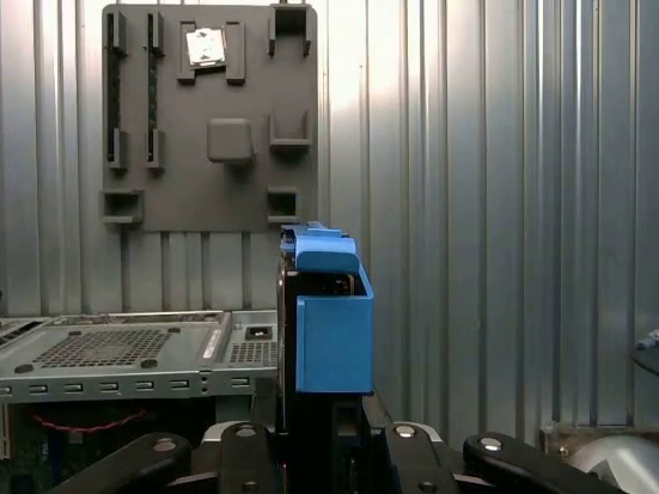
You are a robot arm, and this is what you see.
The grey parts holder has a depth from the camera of 46 cm.
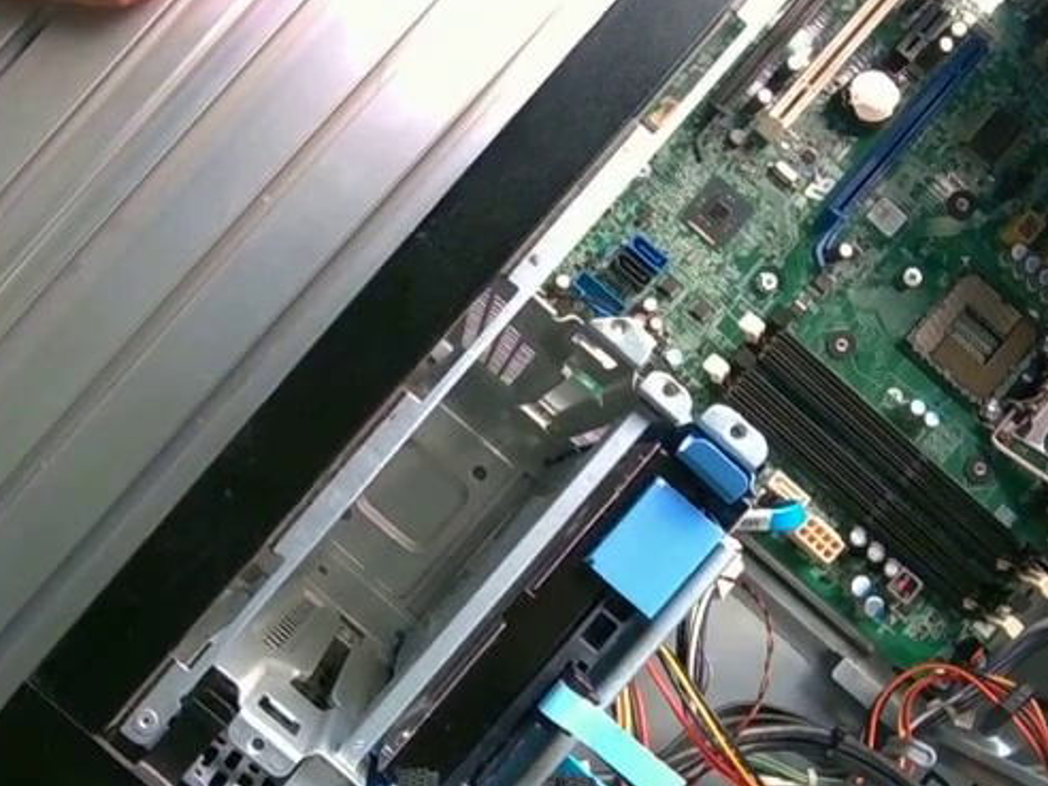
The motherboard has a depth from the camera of 33 cm.
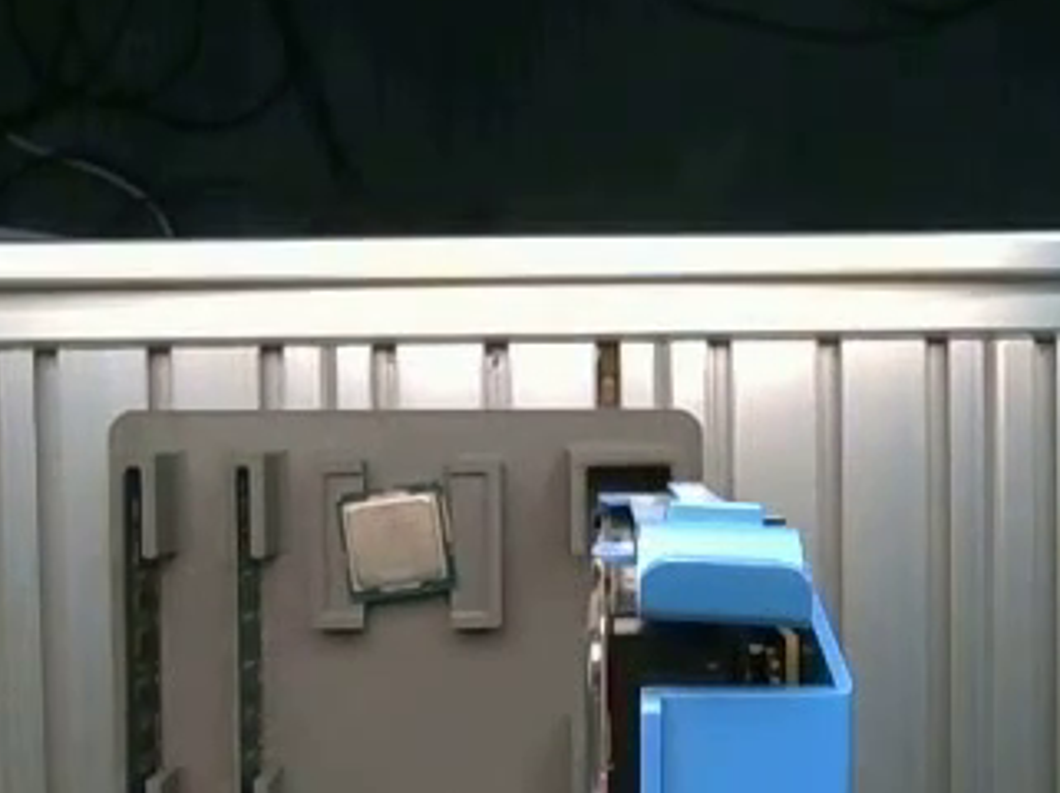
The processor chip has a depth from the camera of 45 cm.
